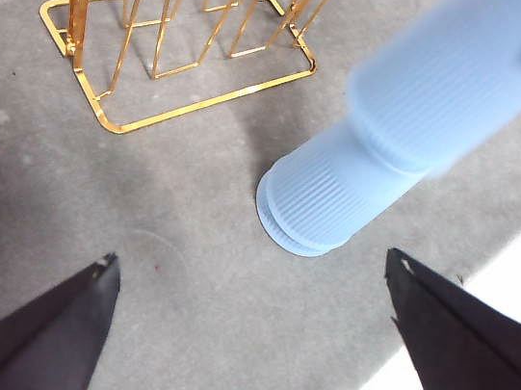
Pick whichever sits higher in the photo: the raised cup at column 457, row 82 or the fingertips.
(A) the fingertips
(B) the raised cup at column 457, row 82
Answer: B
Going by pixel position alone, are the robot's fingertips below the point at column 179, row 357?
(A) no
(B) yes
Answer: A
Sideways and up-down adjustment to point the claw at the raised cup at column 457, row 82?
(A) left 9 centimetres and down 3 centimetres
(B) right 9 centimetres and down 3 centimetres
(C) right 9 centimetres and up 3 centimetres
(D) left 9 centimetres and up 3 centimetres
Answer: C
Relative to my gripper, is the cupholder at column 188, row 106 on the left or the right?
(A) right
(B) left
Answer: B
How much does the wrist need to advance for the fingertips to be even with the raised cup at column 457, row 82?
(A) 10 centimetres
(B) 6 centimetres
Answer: A
